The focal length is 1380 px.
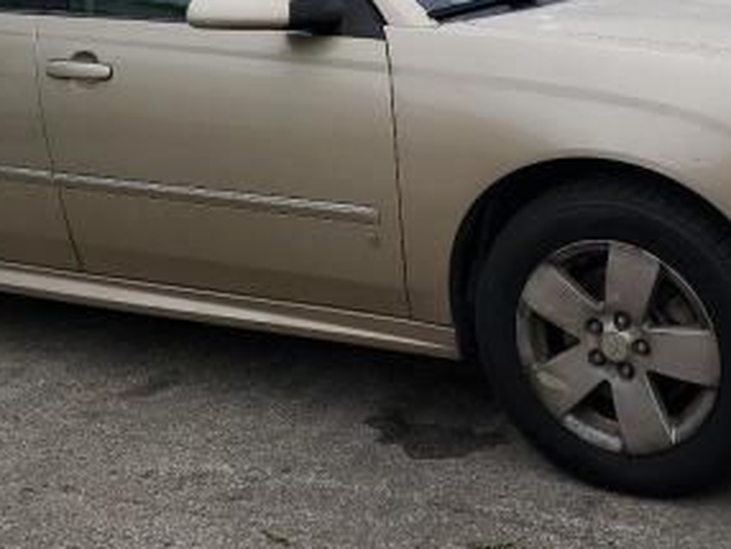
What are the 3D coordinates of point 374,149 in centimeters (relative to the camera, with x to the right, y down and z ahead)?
(2, -30, 325)

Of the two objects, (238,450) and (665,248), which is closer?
(665,248)

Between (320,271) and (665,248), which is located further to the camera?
(320,271)

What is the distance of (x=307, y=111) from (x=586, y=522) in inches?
45.9

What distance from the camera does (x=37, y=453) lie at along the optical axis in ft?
12.2

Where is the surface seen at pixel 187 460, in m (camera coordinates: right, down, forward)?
(-0.44, 0.47, 3.58)

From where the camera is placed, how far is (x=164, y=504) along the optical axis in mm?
3345

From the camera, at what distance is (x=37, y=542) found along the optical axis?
323 centimetres

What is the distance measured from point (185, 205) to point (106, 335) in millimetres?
1102

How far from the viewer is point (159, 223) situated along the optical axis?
3.76m

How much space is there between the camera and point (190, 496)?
133 inches

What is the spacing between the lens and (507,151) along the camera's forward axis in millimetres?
3012

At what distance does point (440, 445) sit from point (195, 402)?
2.66ft

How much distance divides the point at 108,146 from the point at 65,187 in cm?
23

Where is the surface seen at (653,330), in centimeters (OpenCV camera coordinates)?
(61, 12, 291)

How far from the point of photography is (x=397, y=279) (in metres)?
3.34

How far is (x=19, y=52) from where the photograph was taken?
13.0 feet

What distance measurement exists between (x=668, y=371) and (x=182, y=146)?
1417 mm

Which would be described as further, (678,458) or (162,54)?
(162,54)

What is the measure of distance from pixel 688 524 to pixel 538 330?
53 centimetres

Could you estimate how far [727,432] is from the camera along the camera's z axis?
2872mm
